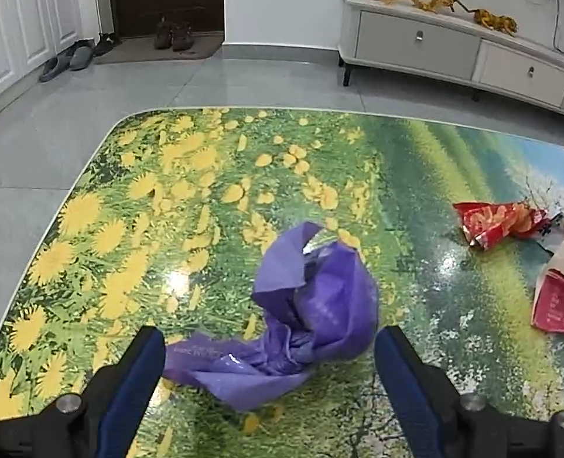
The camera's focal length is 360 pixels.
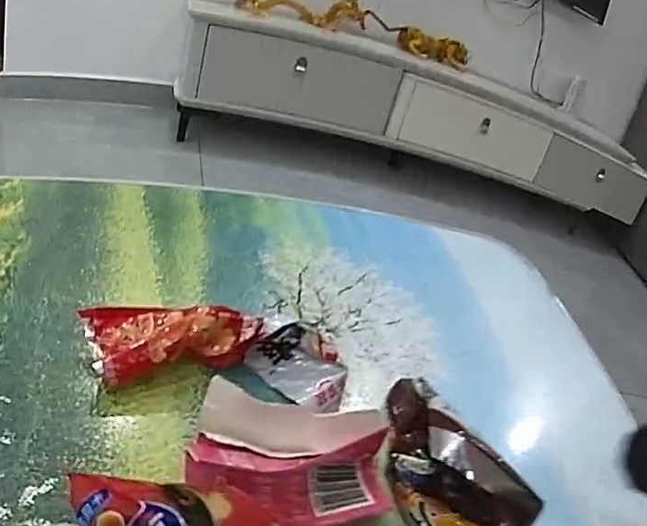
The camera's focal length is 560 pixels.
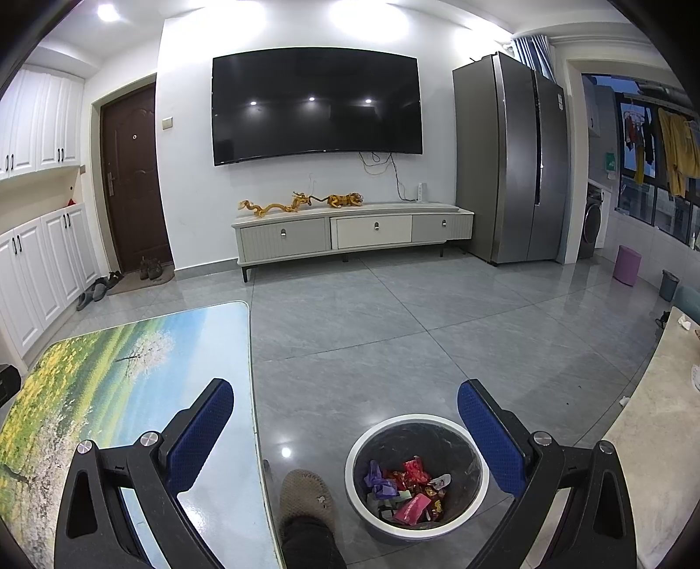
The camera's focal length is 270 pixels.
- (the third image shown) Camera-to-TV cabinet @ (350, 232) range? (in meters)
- 1.793 m
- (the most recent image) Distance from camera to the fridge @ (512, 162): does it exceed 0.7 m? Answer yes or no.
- Yes
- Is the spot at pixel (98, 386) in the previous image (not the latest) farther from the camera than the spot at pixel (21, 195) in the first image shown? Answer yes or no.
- No
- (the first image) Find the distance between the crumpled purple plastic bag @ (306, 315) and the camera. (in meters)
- 0.111 m
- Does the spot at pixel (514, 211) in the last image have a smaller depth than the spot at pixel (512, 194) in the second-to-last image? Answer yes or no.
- Yes
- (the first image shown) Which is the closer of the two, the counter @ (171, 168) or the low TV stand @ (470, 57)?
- The counter
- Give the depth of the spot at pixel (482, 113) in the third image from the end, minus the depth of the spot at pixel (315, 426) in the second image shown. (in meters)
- 1.342 m
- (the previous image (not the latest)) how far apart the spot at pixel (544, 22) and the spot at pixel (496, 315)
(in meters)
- 1.996 m
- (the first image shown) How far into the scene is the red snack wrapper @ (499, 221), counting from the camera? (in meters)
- 0.200 m
